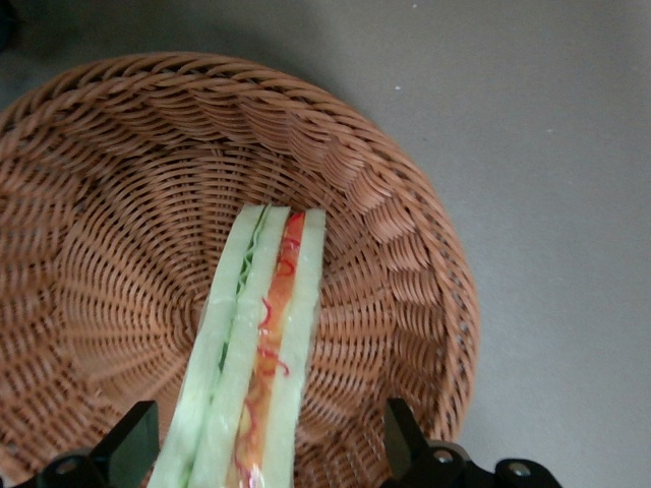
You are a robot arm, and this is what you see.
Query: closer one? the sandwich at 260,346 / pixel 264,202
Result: sandwich at 260,346
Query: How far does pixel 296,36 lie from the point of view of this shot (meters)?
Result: 0.218
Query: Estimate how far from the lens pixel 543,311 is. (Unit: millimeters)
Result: 248
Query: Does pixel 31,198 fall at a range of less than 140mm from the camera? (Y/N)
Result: N.
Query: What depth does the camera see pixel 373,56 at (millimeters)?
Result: 218
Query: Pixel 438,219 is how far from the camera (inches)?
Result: 7.2
